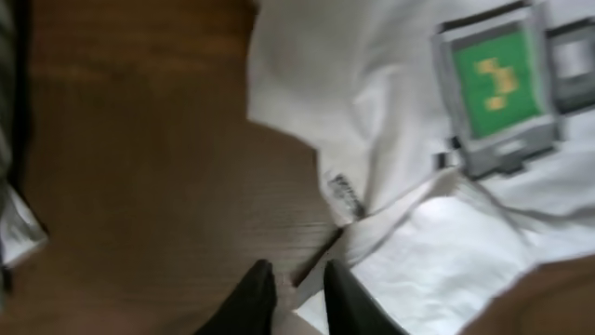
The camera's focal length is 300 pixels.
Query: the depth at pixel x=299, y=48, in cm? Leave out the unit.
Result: 20.0
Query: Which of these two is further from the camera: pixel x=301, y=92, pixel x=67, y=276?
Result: pixel x=67, y=276
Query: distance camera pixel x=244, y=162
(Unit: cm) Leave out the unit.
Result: 21.7
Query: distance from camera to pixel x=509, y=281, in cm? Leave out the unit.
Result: 23.2
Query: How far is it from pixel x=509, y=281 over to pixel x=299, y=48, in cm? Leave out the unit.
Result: 23.6
